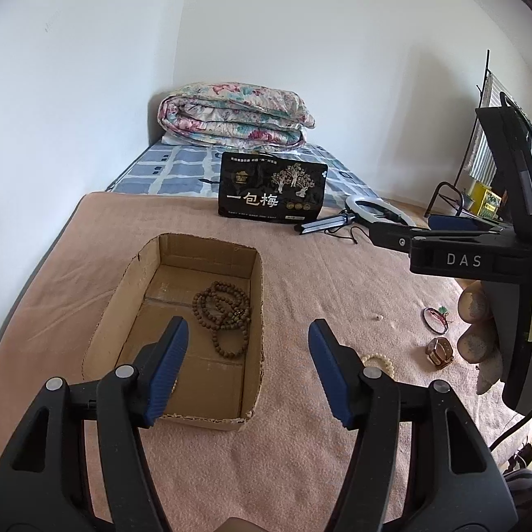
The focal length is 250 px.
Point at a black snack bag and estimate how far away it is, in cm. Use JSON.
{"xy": [264, 187], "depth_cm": 53.7}
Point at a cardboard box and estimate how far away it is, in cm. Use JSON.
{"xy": [217, 390], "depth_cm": 25.7}
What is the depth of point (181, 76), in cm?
124.7
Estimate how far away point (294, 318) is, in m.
0.36
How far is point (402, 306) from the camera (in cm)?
41.2
